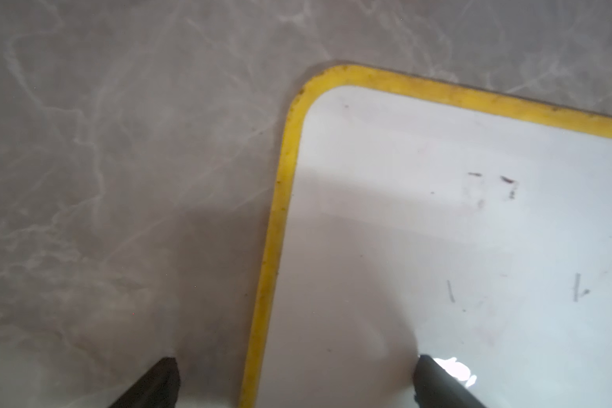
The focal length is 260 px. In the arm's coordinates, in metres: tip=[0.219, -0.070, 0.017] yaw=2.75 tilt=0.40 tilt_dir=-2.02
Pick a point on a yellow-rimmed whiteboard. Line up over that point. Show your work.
Yellow-rimmed whiteboard: at (478, 217)
Where the gripper would land: (296, 364)
Error right in the picture ≈ 0.065 m
Error up in the picture ≈ 0.052 m
Picture right, in the arm's axes = (cos(yaw), sin(yaw)) = (cos(2.75), sin(2.75)) = (-0.924, 0.382)
Picture up, in the arm's axes = (-sin(yaw), cos(yaw)) = (-0.382, -0.924)
Move = error right · picture right + error up · picture up = 0.065 · (-0.924, 0.382) + 0.052 · (-0.382, -0.924) = (-0.080, -0.023) m
Target = tip + move = (0.219, -0.070) + (-0.080, -0.023) = (0.139, -0.093) m
Distance to move = √((-0.080)² + (-0.023)²) = 0.083 m
Already lined up (within 0.02 m)? 0.083 ≥ 0.02, so no
